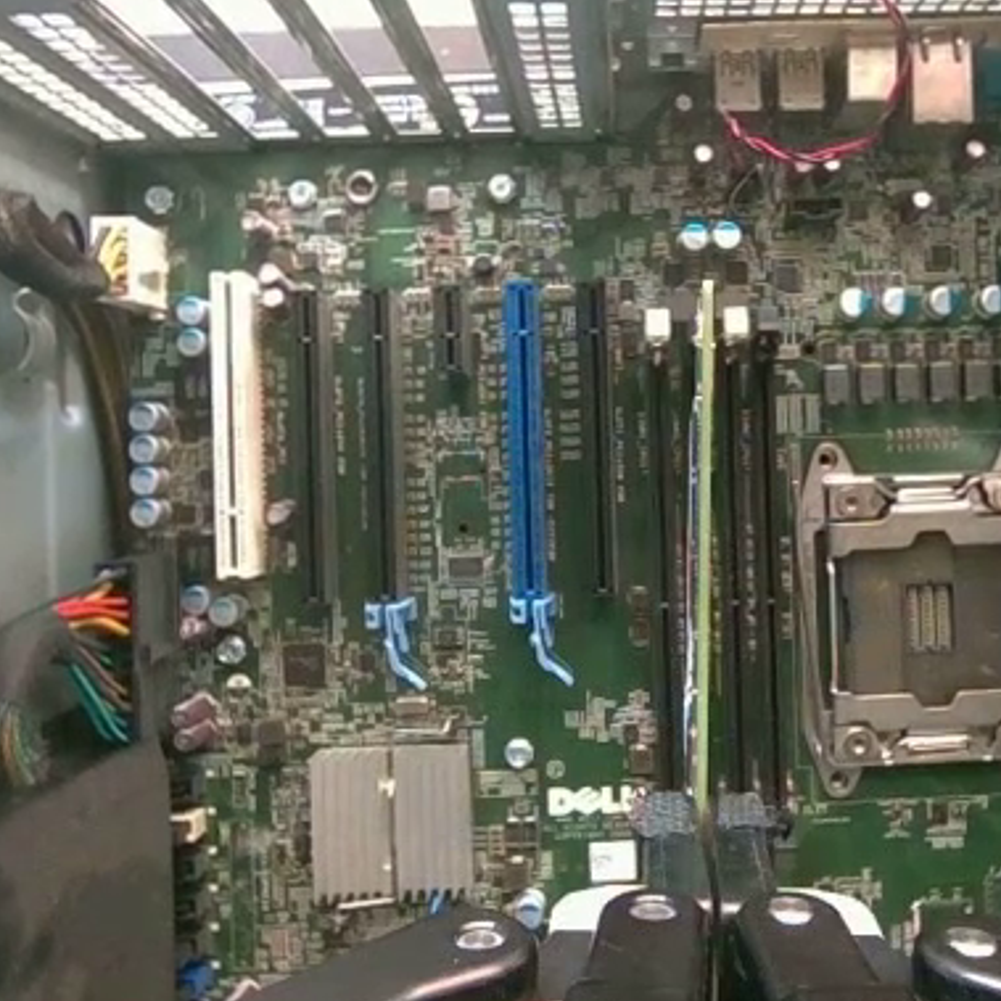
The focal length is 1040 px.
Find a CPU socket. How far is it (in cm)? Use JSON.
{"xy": [933, 664], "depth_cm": 30.3}
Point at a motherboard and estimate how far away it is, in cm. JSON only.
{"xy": [529, 429], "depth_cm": 29.9}
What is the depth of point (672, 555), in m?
0.302
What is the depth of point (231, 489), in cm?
28.9
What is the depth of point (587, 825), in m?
0.302
